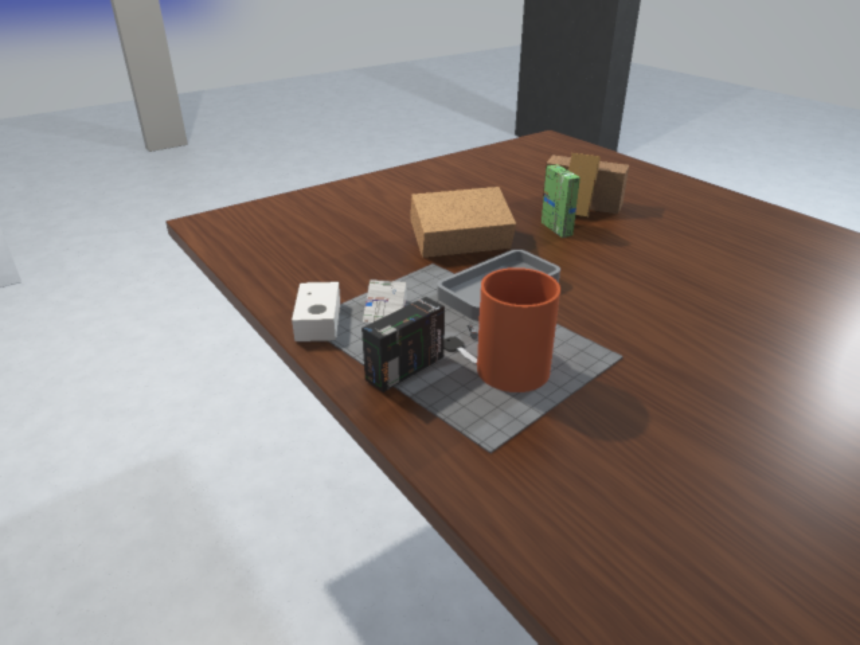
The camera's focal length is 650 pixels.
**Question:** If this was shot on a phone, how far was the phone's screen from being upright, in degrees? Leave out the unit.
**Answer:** 33

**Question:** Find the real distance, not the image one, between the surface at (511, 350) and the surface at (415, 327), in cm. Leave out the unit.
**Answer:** 10

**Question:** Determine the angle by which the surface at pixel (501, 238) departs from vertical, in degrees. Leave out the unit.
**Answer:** 17

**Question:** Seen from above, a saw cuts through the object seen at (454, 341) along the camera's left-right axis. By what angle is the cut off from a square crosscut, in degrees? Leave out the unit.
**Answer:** 35

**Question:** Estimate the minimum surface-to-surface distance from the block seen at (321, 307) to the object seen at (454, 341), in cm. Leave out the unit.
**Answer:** 12

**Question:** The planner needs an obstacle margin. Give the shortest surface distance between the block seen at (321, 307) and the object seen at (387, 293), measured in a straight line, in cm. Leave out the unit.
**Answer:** 3

